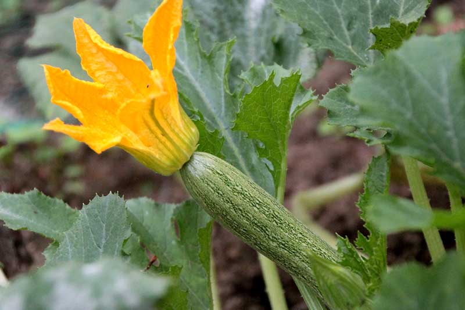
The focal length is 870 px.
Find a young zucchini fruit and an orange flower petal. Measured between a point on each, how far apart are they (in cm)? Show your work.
Young zucchini fruit: at (253, 214), depth ≈ 67.8 cm
Orange flower petal: at (113, 66), depth ≈ 67.0 cm
Offset across the image ≈ 15.7 cm
Depth offset = 67.8 - 67.0 = 0.8 cm
Straight-line distance = √(offset across the image² + depth offset²) = √(15.7² + 0.8²) = 15.7 cm
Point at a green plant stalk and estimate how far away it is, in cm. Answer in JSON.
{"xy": [425, 203], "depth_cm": 73.3}
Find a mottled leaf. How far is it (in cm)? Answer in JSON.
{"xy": [216, 100], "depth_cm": 81.9}
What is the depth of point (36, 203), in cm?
76.1
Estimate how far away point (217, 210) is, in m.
0.675
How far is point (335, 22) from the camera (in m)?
0.770
